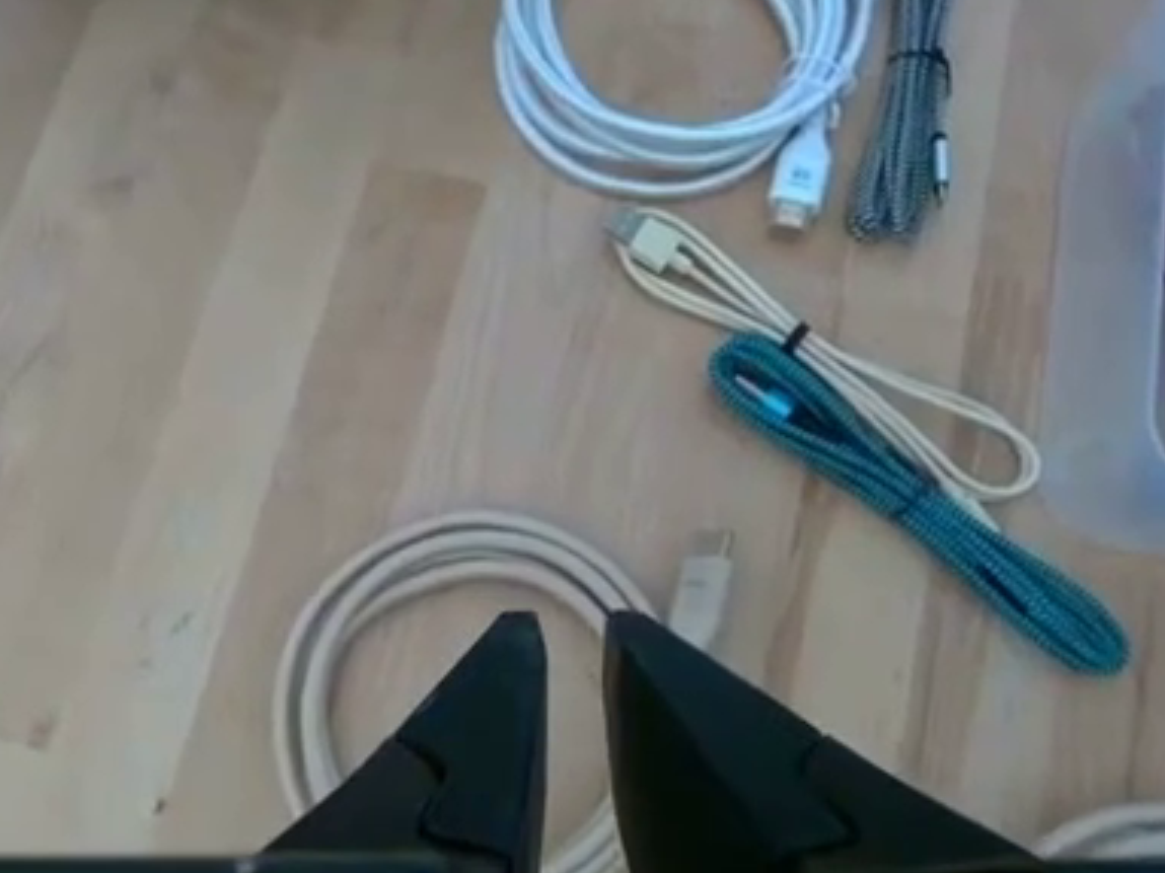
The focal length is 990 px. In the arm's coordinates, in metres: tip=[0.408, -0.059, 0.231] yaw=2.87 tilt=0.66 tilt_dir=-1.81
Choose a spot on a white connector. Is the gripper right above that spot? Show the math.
White connector: at (801, 184)
Where the gripper would land: (525, 740)
Error right in the image ≈ 0.107 m
Error up in the image ≈ 0.200 m
Image right, in the arm's axes = (cos(yaw), sin(yaw)) = (cos(2.87), sin(2.87)) = (-0.963, 0.268)
Image up, in the arm's axes = (-sin(yaw), cos(yaw)) = (-0.268, -0.963)
Move = error right × image right + error up × image up = 0.107 × (-0.963, 0.268) + 0.200 × (-0.268, -0.963) = (-0.157, -0.164) m
Goal = tip + move = (0.408, -0.059) + (-0.157, -0.164) = (0.251, -0.223) m
Distance to move = √((-0.157)² + (-0.164)²) = 0.227 m
Lined up (within 0.02 m)? 0.227 ≥ 0.02, so no
